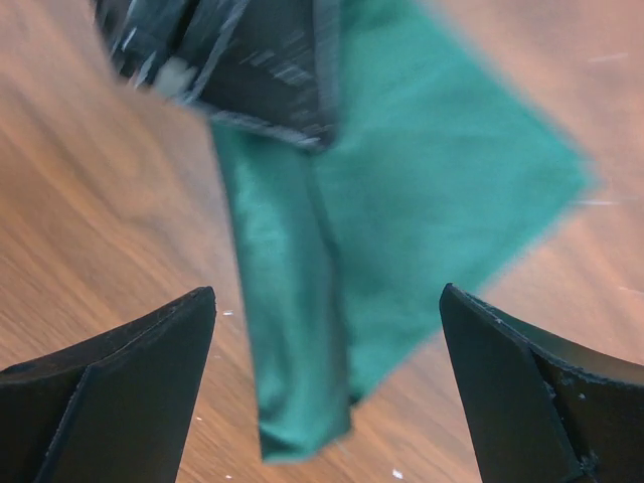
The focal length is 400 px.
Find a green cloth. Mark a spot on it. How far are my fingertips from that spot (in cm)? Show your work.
Where the fingertips would meet: at (326, 295), depth ≈ 14.9 cm
Green cloth: at (441, 175), depth ≈ 19.1 cm
Forward = object depth − fingertip depth = 19.1 − 14.9 = 4.2 cm
Right of the fingertips ≈ 5.5 cm
Down from the fingertips ≈ -5.3 cm
Straight-line distance = √(forward² + right² + down²) = √(4.2² + 5.5² + (-5.3)²) = 8.7 cm
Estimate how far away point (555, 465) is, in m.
0.076
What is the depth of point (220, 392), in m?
0.237
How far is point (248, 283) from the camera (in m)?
0.204
